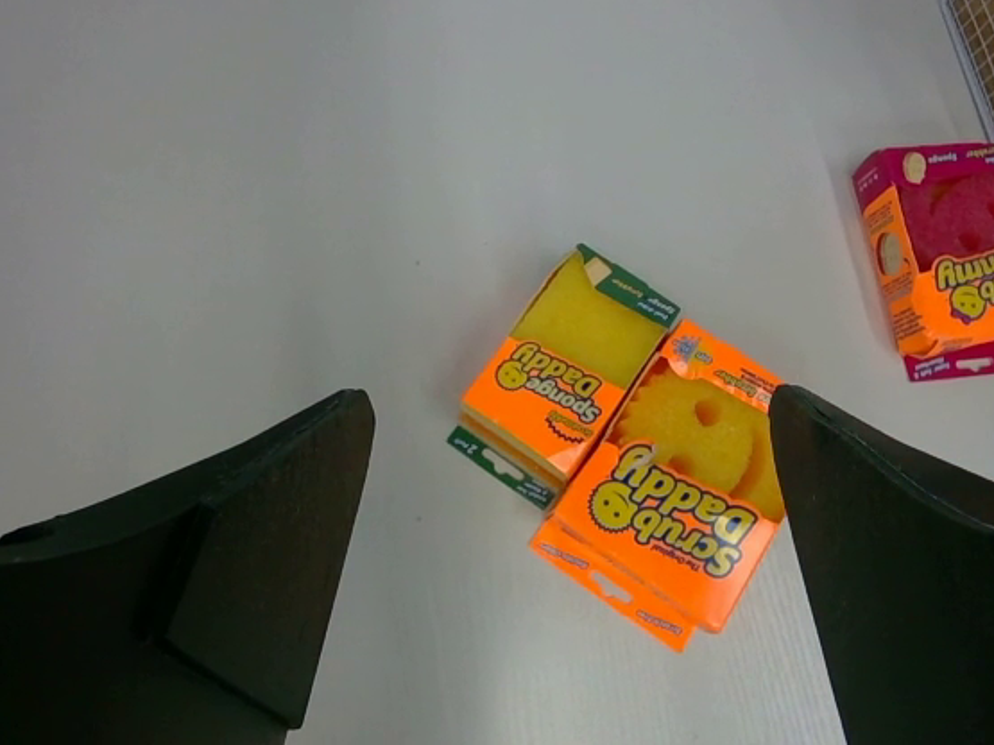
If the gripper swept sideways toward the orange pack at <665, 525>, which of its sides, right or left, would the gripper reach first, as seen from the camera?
left
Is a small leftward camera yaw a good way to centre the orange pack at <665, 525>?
no
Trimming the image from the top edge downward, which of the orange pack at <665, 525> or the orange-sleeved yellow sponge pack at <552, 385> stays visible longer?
the orange pack
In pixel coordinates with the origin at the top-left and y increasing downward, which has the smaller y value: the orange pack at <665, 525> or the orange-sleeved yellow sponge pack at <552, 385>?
the orange-sleeved yellow sponge pack
